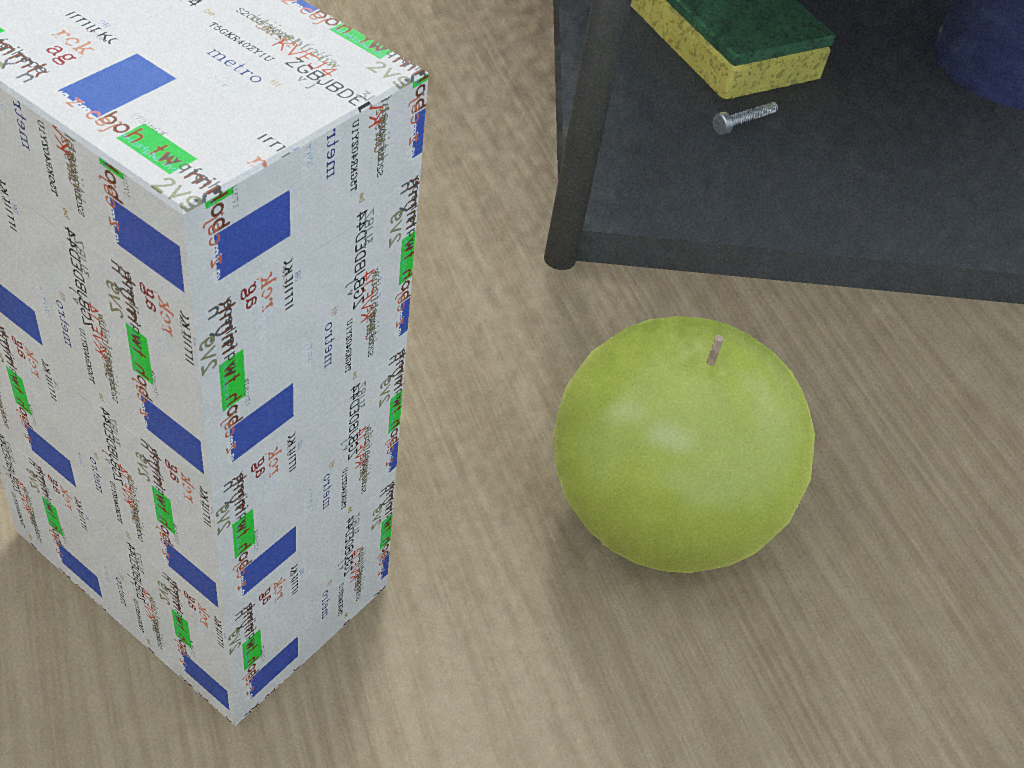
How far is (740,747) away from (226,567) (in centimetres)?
16.3

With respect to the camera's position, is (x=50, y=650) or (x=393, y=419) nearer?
(x=393, y=419)

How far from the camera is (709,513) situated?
1.126ft

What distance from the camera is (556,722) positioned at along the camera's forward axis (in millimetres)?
350

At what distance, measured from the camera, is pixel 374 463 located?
1.040ft

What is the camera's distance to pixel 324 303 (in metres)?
0.253

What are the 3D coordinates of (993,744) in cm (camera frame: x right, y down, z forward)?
(14.4, 10.8, 36.3)

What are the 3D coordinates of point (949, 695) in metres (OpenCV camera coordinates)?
(0.134, 0.095, 0.372)

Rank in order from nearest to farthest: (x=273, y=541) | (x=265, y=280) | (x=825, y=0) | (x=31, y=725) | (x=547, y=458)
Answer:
(x=265, y=280) → (x=273, y=541) → (x=31, y=725) → (x=547, y=458) → (x=825, y=0)

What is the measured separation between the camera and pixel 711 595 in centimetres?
38.6

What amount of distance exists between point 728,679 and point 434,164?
256 millimetres

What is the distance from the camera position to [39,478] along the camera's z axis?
1.075ft

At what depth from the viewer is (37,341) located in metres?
0.274

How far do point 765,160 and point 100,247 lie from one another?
35.4 centimetres

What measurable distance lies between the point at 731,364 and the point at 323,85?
166 mm

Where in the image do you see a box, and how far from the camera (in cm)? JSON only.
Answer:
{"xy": [206, 318], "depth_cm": 22.3}

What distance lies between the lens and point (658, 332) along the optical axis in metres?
0.363

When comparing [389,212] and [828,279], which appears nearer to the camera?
[389,212]
